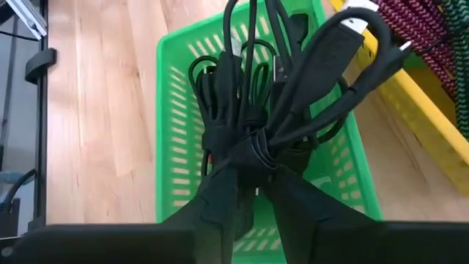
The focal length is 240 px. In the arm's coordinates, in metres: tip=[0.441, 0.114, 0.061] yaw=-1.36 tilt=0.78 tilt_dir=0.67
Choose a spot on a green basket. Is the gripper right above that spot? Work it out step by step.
Green basket: at (338, 172)
Going straight down, the gripper lands at: (255, 174)
Offset right in the picture ≈ 0.035 m
Offset up in the picture ≈ 0.006 m
Picture right, in the arm's axes = (cos(yaw), sin(yaw)) = (cos(-1.36), sin(-1.36)) = (0.209, -0.978)
Picture up, in the arm's axes = (-sin(yaw), cos(yaw)) = (0.978, 0.209)
Move = offset right · picture right + offset up · picture up = 0.035 · (0.209, -0.978) + 0.006 · (0.978, 0.209) = (0.013, -0.033) m
Target = tip + move = (0.441, 0.114) + (0.013, -0.033) = (0.454, 0.081) m
Distance to move = √(0.013² + (-0.033)²) = 0.035 m
Lined up (within 0.02 m)? 0.035 ≥ 0.02, so no
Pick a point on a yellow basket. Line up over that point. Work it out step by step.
Yellow basket: at (429, 118)
Going straight down, the gripper lands at: (255, 174)
Offset right in the picture ≈ 0.072 m
Offset up in the picture ≈ 0.019 m
Picture right, in the arm's axes = (cos(yaw), sin(yaw)) = (cos(-1.36), sin(-1.36)) = (0.209, -0.978)
Picture up, in the arm's axes = (-sin(yaw), cos(yaw)) = (0.978, 0.209)
Move = offset right · picture right + offset up · picture up = 0.072 · (0.209, -0.978) + 0.019 · (0.978, 0.209) = (0.034, -0.066) m
Target = tip + move = (0.441, 0.114) + (0.034, -0.066) = (0.475, 0.048) m
Distance to move = √(0.034² + (-0.066)²) = 0.074 m
Already lined up (within 0.02 m)? 0.074 ≥ 0.02, so no
